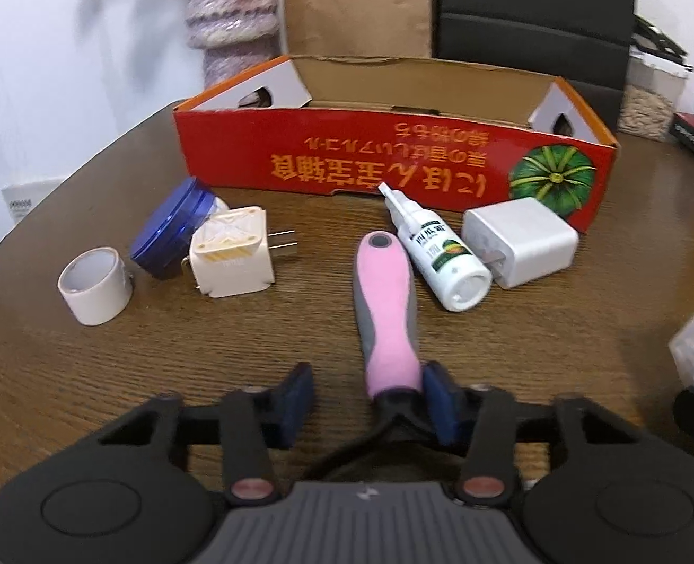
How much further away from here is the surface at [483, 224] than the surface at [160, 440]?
Approximately 0.132 meters.
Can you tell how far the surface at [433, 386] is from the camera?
Approximately 0.125 meters.
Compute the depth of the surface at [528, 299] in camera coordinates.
Approximately 0.198 meters.
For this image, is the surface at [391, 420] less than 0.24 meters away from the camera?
Yes.
